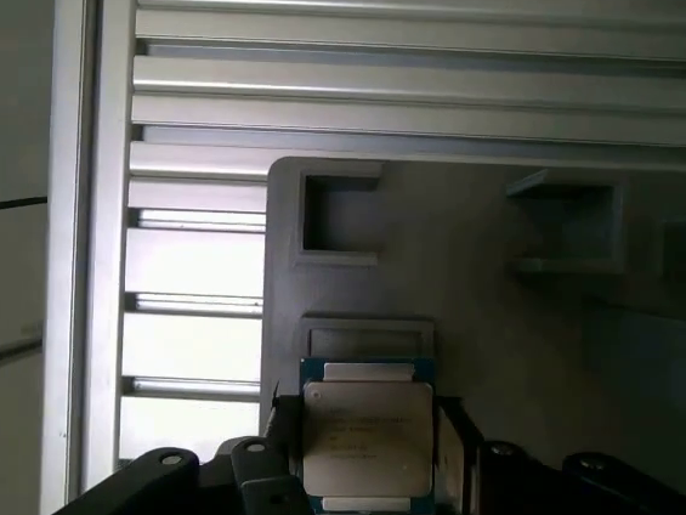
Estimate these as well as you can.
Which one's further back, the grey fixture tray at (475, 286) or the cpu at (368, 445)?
The grey fixture tray.
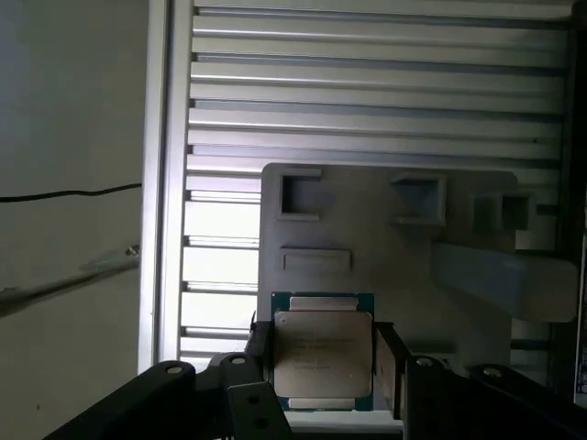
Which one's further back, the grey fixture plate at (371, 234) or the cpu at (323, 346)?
The grey fixture plate.
